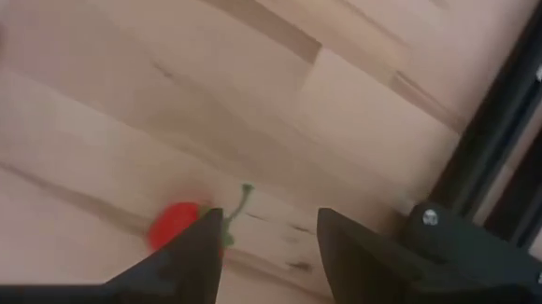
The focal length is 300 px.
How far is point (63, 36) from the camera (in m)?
0.15
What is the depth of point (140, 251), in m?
0.18
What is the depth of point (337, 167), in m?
0.20
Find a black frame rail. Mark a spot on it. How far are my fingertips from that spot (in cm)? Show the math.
Where the fingertips would meet: pixel (275, 217), depth ≈ 10.9 cm
Black frame rail: pixel (501, 136), depth ≈ 20.4 cm
Forward = object depth − fingertip depth = 20.4 − 10.9 = 9.5 cm
Right of the fingertips ≈ 16.4 cm
Down from the fingertips ≈ -3.9 cm
Distance = √(forward² + right² + down²) = √(9.5² + 16.4² + (-3.9)²) = 19.3 cm
